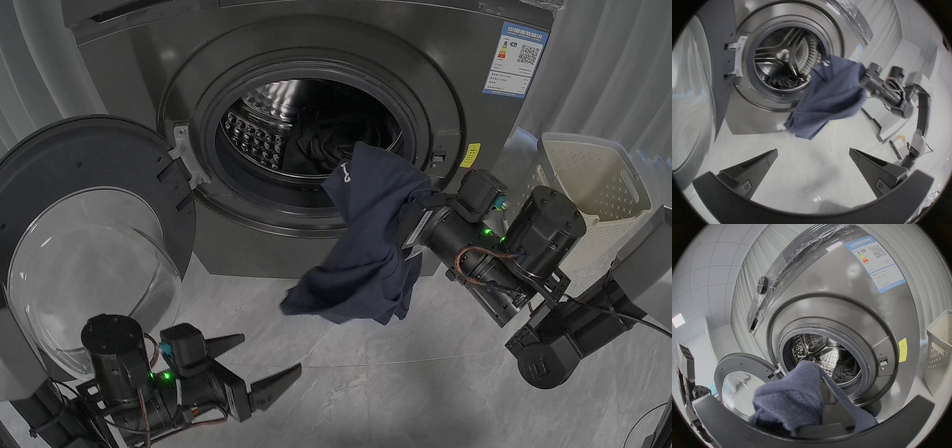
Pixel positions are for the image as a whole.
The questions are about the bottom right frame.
I need the actual distance from pixel 804,298 to pixel 778,324, not the on-screen one. A rough figure will do. -> 14 centimetres
Depth reading at pixel 778,324? A rough figure will do. -> 25 centimetres
Say how far pixel 864,356 is from pixel 762,339. A rough figure will do. -> 41 centimetres
Tell me the distance from the viewpoint to pixel 762,304. A rough figure will do. -> 23 centimetres
Let me know whether pixel 762,339 is farther from the camera than 60 centimetres. -> no
